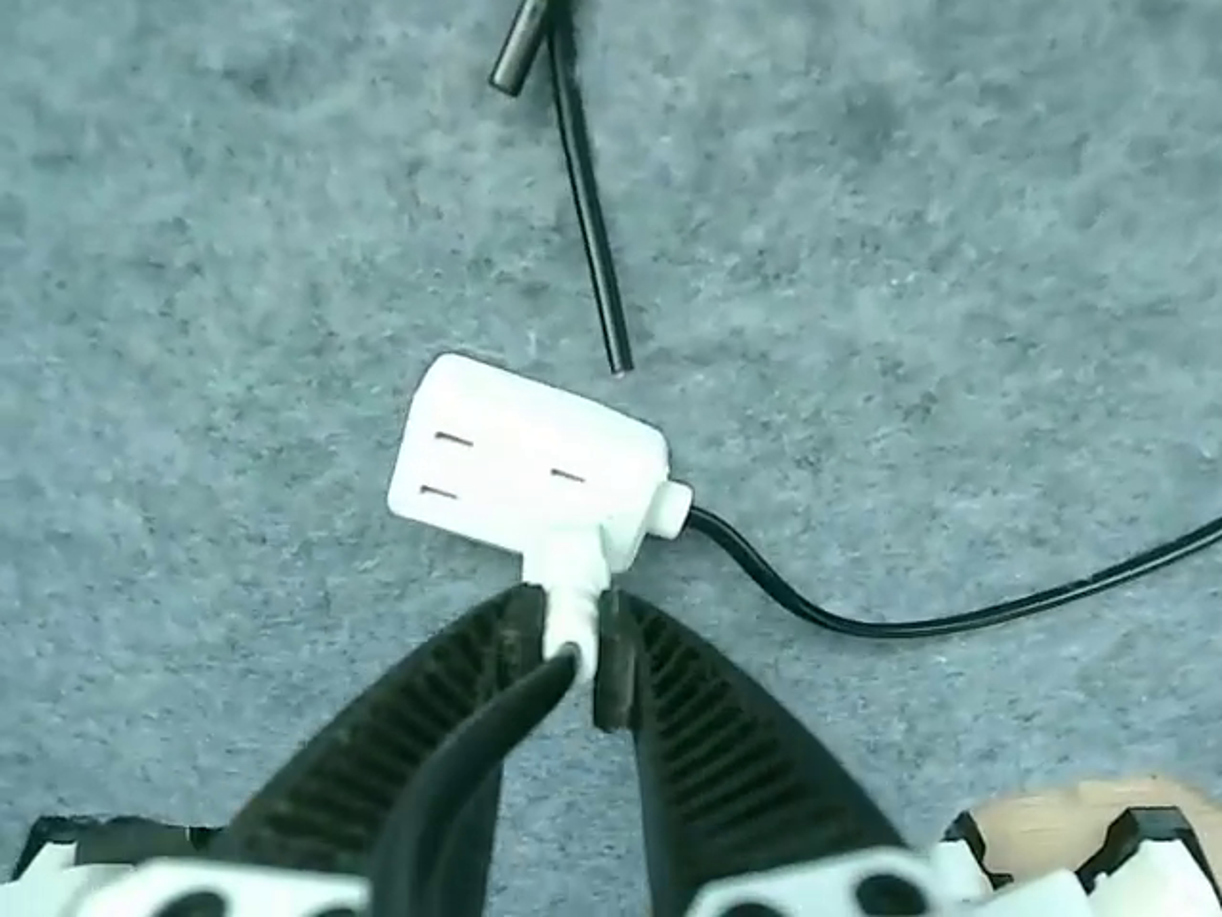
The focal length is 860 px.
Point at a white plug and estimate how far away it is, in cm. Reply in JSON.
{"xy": [520, 467], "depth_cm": 15.9}
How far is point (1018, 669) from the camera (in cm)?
19.7
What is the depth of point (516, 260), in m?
0.161
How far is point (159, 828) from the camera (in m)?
0.213
